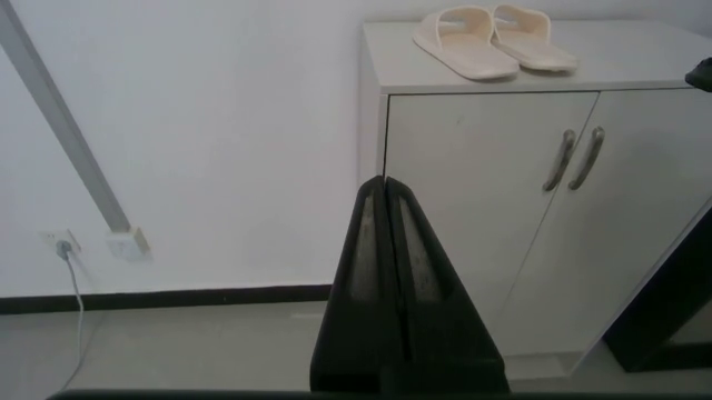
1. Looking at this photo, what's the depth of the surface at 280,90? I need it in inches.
roughly 22.2 in
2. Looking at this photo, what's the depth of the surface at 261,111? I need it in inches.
roughly 22.9 in
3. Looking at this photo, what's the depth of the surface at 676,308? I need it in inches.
roughly 25.9 in
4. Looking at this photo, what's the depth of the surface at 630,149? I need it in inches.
roughly 15.8 in
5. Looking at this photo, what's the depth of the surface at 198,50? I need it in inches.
roughly 20.5 in
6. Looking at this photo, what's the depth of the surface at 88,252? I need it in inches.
roughly 28.9 in
